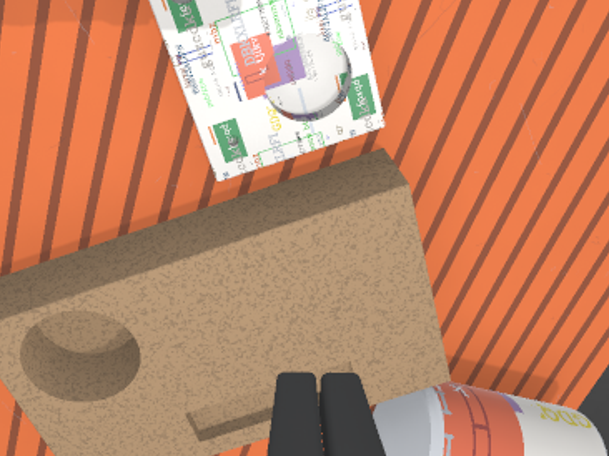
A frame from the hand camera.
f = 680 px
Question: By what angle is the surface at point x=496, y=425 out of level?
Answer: Around 69°

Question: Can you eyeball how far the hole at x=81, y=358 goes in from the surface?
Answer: Around 4 centimetres

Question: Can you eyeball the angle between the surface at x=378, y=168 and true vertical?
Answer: Around 0°

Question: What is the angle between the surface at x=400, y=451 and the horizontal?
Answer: Around 90°

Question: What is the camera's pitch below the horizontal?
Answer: Around 59°

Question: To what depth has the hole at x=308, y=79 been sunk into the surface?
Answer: Around 1 centimetre

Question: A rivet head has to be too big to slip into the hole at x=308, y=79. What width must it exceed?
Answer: Around 4 centimetres

